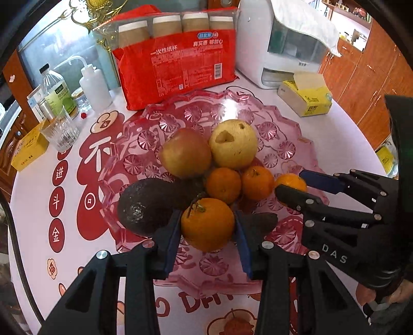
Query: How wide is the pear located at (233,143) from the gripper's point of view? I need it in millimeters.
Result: about 62 millimeters
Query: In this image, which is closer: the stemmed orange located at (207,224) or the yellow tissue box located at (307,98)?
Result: the stemmed orange
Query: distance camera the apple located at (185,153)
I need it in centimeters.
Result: about 17.8 centimeters
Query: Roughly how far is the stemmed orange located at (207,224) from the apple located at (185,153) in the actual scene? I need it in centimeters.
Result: about 10.2 centimeters
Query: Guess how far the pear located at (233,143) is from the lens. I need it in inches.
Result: about 7.5 inches
